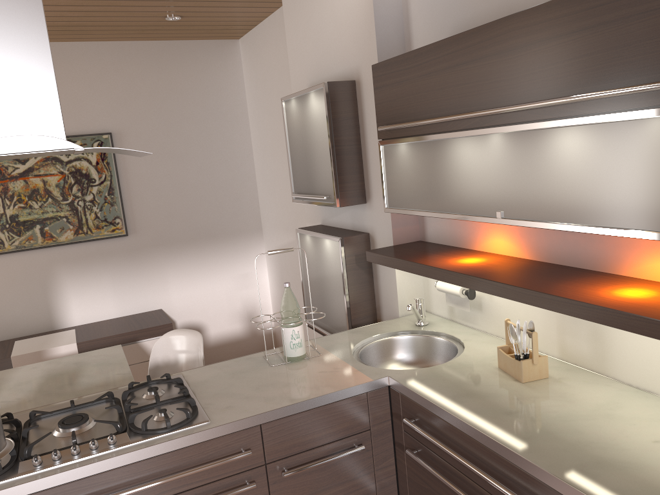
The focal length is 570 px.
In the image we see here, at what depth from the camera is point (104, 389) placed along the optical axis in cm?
262

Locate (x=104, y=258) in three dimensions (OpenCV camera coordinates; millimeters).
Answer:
(-1753, 83, 4447)

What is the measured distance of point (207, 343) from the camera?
16.0 feet

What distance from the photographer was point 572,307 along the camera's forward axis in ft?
5.16

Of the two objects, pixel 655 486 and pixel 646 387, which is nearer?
pixel 655 486

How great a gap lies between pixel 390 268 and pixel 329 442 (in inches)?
39.4

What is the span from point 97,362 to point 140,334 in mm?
1104

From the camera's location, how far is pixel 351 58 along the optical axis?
2763mm

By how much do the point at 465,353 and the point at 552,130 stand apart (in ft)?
3.27

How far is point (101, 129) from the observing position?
4.34m

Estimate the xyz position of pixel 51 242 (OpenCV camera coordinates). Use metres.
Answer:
(-2.08, -0.04, 4.26)

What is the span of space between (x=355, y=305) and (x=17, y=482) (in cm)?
168

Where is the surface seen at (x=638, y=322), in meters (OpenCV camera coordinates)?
(0.75, 0.18, 1.39)

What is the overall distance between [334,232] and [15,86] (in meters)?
1.73

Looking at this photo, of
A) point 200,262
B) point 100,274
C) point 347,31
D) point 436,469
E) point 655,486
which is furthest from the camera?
point 200,262

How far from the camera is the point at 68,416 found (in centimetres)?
192

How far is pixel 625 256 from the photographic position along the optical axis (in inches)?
68.5

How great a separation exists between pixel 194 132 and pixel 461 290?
9.86ft

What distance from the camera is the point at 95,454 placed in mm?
1697

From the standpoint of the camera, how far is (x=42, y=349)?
3.85 m

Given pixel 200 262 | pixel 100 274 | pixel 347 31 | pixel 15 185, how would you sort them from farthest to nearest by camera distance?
1. pixel 200 262
2. pixel 100 274
3. pixel 15 185
4. pixel 347 31

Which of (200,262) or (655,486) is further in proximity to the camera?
(200,262)
